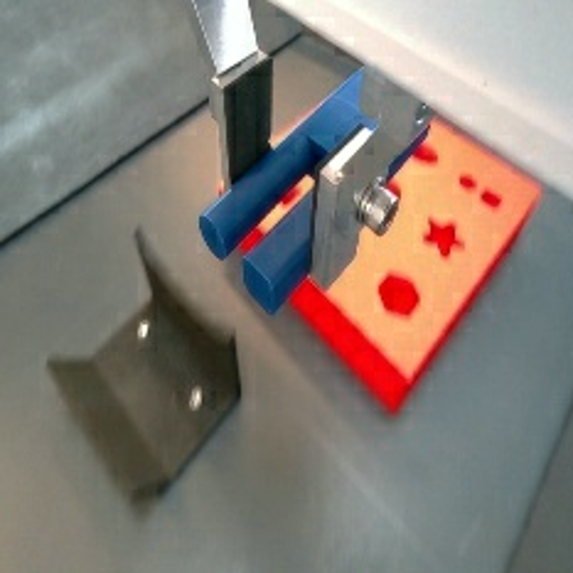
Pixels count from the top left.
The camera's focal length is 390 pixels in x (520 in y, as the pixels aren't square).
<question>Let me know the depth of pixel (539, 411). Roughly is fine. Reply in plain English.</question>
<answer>The estimated depth of pixel (539, 411) from the camera is 33 cm.</answer>
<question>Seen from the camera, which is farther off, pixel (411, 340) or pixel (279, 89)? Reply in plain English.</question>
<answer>In terms of distance to the camera, between pixel (411, 340) and pixel (279, 89) the larger belongs to pixel (279, 89).</answer>
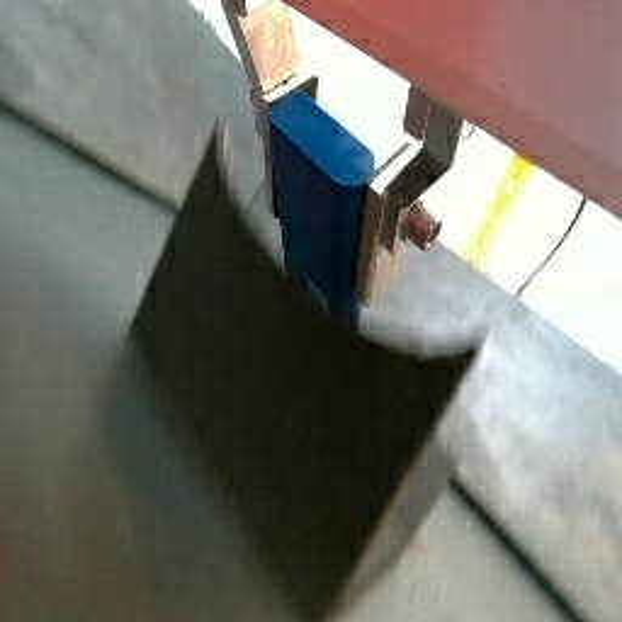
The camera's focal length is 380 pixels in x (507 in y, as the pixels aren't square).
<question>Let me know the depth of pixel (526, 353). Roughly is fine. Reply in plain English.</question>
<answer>The estimated depth of pixel (526, 353) from the camera is 36 cm.</answer>
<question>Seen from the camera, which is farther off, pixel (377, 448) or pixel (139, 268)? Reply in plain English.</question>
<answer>In terms of distance to the camera, between pixel (377, 448) and pixel (139, 268) the larger belongs to pixel (139, 268).</answer>
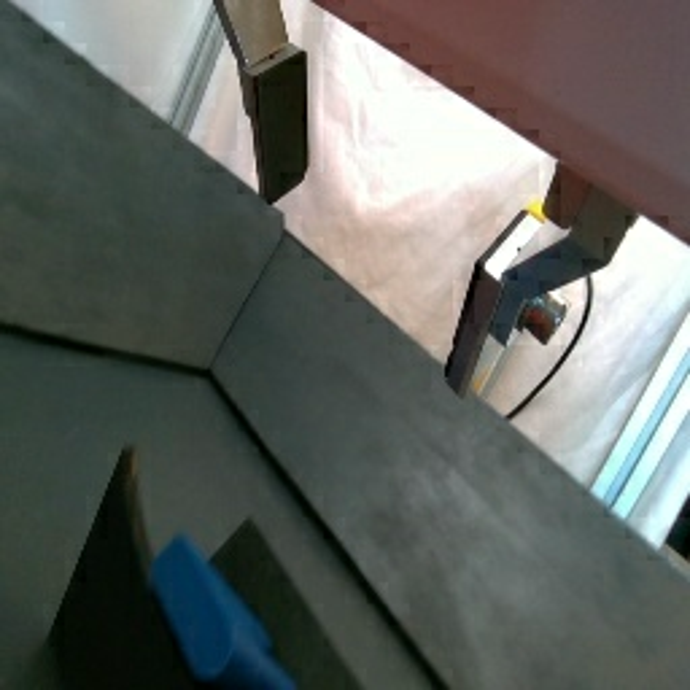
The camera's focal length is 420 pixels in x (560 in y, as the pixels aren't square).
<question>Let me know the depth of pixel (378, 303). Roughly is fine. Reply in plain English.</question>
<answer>The estimated depth of pixel (378, 303) from the camera is 62 cm.</answer>
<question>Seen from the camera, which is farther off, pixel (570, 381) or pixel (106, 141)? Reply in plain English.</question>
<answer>In terms of distance to the camera, between pixel (570, 381) and pixel (106, 141) the larger belongs to pixel (570, 381).</answer>
